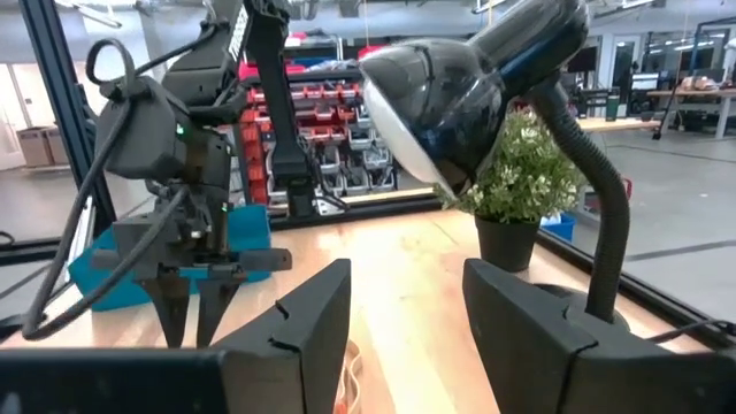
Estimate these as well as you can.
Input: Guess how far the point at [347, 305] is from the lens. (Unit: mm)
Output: 99 millimeters
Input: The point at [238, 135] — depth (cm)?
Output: 242.9 centimeters
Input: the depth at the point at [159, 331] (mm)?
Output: 428 millimeters
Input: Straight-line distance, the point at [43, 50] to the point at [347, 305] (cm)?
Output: 74.9 centimeters
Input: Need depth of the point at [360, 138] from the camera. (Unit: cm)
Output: 228.5 centimeters
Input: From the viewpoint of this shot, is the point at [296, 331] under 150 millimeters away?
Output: yep
